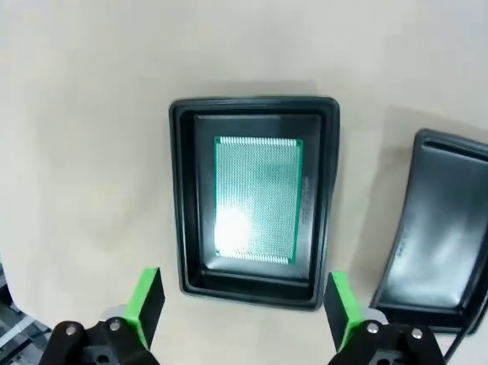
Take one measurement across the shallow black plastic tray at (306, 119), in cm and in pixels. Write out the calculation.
Actual span ≈ 13.3 cm
Edge pixels: (175, 203), (330, 203)
Apparent span = 330 − 175 = 155 px
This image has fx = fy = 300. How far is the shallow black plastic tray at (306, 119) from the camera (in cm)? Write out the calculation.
Distance = focal length × actual span ÷ apparent span = 300 × 13.3 ÷ 155 = 25.7 cm
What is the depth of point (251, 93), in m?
0.256
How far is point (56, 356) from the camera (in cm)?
7.4
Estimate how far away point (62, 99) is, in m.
0.309
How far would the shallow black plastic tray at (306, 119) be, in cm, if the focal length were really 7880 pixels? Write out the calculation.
Distance = focal length × actual span ÷ apparent span = 7880 × 13.3 ÷ 155 = 676.2 cm
